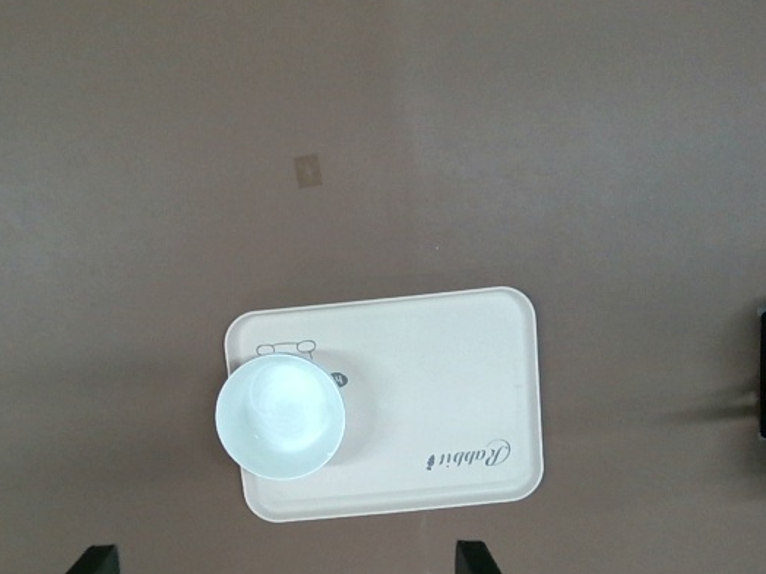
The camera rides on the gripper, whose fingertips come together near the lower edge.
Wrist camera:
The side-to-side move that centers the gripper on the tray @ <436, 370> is 12 cm right.
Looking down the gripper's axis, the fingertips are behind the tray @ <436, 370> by 40 cm.
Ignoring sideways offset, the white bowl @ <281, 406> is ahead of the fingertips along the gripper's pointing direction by 39 cm.
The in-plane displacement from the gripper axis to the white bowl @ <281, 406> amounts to 3 cm left and 4 cm down.
